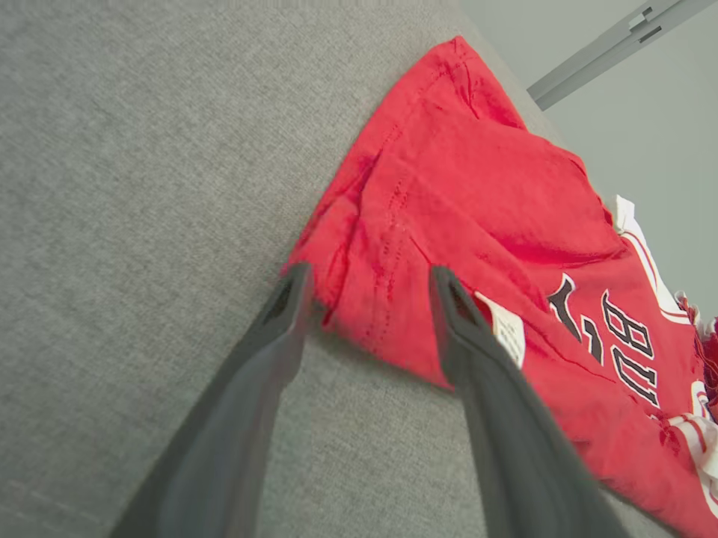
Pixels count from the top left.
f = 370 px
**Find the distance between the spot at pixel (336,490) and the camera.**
4.9 in.

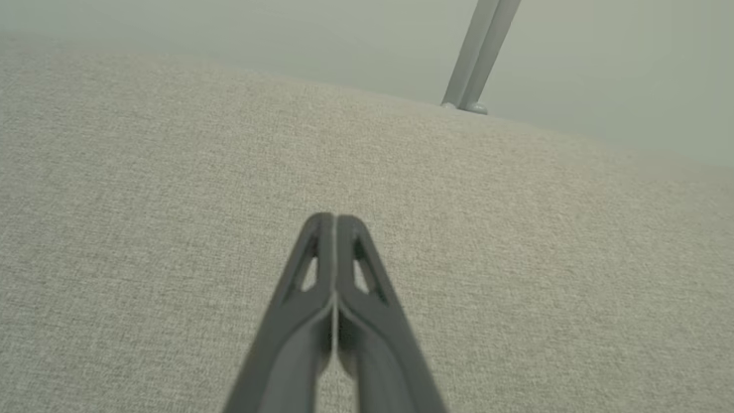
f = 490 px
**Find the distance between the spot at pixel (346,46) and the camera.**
28.3 in.

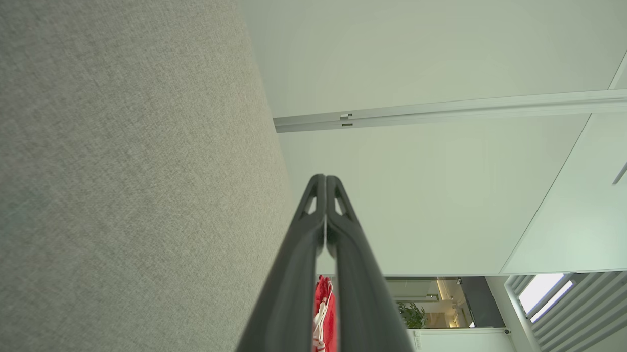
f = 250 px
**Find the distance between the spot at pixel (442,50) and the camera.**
23.2 in.

